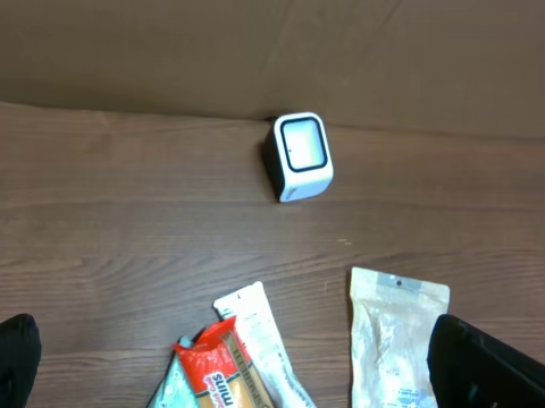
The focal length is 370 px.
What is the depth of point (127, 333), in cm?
49.1
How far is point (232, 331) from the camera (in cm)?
48.3
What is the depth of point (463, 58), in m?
0.57
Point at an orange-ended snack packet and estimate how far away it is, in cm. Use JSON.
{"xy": [225, 383], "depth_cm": 44.5}
